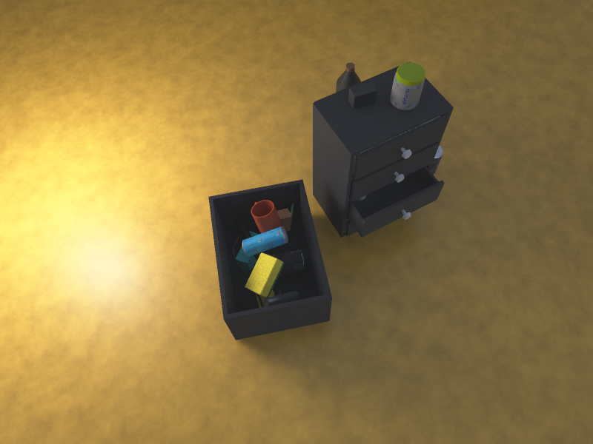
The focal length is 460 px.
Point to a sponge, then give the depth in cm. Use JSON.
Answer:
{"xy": [264, 274], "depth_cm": 131.4}

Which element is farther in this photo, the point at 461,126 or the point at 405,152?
the point at 461,126

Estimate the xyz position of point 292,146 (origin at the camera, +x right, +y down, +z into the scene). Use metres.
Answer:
(-0.016, -0.297, 1.783)

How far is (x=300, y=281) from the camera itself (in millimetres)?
1506

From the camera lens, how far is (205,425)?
130.7 centimetres

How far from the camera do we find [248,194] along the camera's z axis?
1.435 m

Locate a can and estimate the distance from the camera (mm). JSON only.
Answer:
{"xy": [264, 241], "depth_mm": 1355}

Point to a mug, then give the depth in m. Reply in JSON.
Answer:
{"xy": [267, 220], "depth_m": 1.352}

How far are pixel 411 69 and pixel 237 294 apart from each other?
860 millimetres

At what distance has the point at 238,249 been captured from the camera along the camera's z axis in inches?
61.81

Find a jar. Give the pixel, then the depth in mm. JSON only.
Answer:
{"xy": [408, 86], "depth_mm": 1159}

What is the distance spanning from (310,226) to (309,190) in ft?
1.137

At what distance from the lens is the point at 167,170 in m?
1.746

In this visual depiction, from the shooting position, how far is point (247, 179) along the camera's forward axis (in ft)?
5.623

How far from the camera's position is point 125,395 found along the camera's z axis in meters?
1.353

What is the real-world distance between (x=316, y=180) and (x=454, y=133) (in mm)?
634

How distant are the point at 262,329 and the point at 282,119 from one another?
881 millimetres

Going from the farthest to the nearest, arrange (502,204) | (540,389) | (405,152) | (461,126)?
(461,126)
(502,204)
(540,389)
(405,152)

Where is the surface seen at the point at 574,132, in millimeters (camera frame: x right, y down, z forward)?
(1078, -347, 1771)

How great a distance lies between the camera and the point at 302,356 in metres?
1.392

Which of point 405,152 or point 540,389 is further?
point 540,389
